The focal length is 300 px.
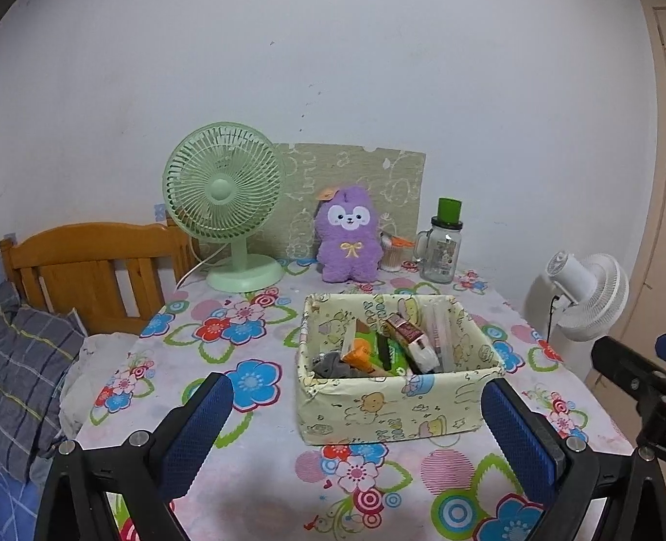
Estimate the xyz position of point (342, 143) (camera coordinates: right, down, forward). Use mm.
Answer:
(18, -296, 654)

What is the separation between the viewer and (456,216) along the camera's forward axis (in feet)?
1.94

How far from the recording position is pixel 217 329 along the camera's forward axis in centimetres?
45.5

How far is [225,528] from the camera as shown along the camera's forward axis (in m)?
0.17

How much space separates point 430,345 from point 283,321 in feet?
0.82

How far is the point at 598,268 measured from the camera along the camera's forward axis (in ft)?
2.06

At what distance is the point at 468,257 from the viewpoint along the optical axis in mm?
779

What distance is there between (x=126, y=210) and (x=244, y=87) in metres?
0.44

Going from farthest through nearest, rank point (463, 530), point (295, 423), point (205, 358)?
point (205, 358) > point (295, 423) > point (463, 530)

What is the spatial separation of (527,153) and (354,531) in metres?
0.91

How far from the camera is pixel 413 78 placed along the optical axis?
0.59 m

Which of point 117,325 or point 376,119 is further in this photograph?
point 117,325

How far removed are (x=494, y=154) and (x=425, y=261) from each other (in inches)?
14.28

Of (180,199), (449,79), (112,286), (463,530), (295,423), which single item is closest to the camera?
(463,530)

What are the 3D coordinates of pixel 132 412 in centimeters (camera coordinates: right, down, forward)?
(-25.1, 16.7, 27.7)

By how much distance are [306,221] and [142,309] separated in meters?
0.55

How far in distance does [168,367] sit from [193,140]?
0.35 meters

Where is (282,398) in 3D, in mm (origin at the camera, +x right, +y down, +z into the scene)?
(-62, 151, 329)

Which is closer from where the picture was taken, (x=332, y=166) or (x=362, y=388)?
(x=362, y=388)

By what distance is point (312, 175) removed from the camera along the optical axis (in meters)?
0.68

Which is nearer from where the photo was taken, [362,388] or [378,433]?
[362,388]

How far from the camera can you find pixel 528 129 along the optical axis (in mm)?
637

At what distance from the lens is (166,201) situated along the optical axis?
0.46m
